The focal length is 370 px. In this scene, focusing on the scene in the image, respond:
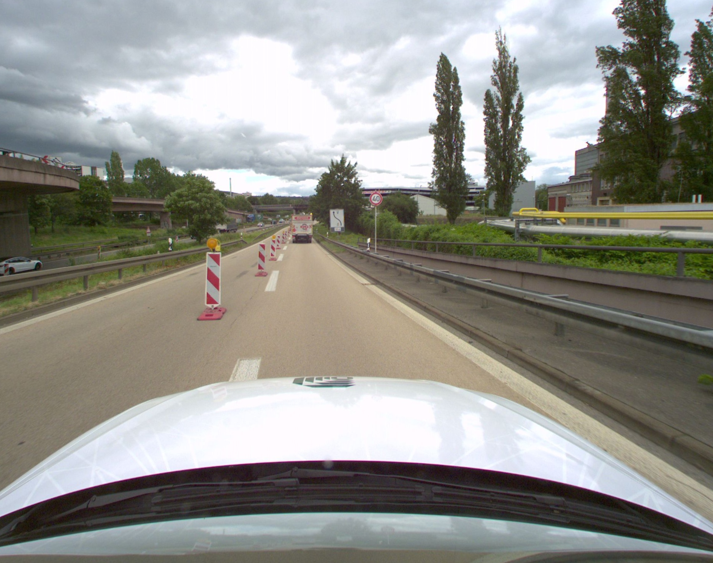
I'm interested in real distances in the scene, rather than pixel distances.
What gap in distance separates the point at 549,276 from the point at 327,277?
839cm

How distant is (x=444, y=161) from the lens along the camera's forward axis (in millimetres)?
62564

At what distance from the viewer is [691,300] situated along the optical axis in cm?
471

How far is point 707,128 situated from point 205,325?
56.7 m

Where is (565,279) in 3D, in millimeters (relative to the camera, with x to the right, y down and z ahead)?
(3471, -68, 6666)

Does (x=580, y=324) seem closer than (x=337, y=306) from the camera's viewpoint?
Yes

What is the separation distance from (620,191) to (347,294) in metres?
45.4

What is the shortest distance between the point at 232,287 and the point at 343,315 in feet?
16.9

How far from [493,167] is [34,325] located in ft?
218

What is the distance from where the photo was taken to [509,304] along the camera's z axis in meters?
5.93

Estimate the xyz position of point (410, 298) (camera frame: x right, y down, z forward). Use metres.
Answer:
(1.21, 0.35, 9.01)

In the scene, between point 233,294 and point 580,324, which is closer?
point 580,324

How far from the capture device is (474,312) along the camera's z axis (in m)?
7.16

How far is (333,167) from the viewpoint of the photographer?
5646 centimetres

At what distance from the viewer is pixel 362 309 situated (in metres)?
8.05

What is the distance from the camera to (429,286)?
34.2 ft

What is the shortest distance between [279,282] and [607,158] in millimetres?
47669

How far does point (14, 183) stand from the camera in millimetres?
17487

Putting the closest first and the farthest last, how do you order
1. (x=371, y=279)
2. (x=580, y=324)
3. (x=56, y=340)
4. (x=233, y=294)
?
1. (x=580, y=324)
2. (x=56, y=340)
3. (x=233, y=294)
4. (x=371, y=279)

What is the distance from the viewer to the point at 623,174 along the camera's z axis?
42.7m

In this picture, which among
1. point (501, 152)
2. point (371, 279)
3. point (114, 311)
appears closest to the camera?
point (114, 311)

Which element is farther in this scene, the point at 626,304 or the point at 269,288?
the point at 269,288

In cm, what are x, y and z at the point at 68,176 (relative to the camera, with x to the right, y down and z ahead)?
(-2036, -718, 2331)
